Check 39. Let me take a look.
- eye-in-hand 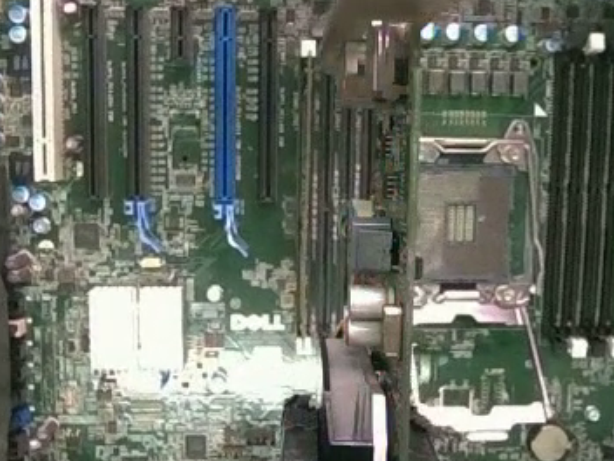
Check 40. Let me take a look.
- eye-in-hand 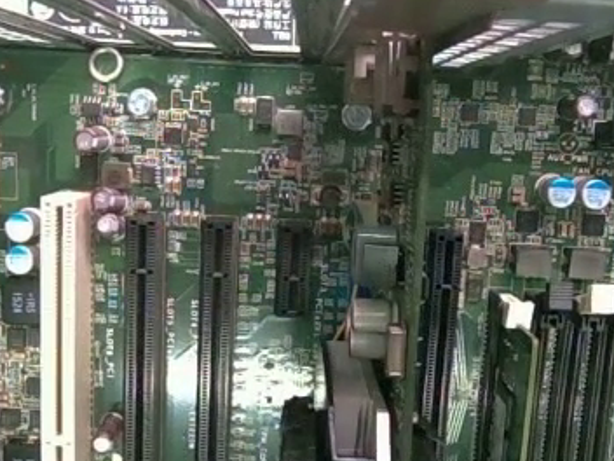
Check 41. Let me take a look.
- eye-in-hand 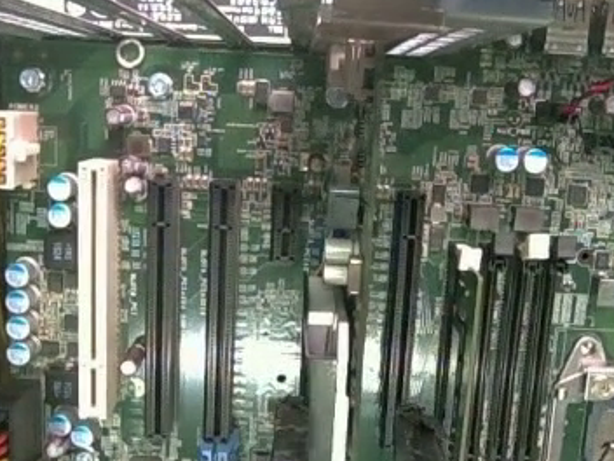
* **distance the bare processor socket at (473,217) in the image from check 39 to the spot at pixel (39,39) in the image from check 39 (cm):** 22.0
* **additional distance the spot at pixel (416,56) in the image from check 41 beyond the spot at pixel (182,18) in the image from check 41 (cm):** 5.9
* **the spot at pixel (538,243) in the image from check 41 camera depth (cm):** 21.5
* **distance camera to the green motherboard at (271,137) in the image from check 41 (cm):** 22.8
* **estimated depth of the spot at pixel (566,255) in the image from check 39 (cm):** 34.2
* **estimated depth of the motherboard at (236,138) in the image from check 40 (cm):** 18.9
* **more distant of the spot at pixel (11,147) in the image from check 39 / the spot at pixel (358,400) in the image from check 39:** spot at pixel (11,147) in the image from check 39
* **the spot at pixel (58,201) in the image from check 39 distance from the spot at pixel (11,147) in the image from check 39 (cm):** 3.3
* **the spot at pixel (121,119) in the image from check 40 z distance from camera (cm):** 18.8
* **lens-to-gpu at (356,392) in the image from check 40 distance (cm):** 13.0
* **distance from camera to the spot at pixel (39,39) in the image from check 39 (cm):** 30.7
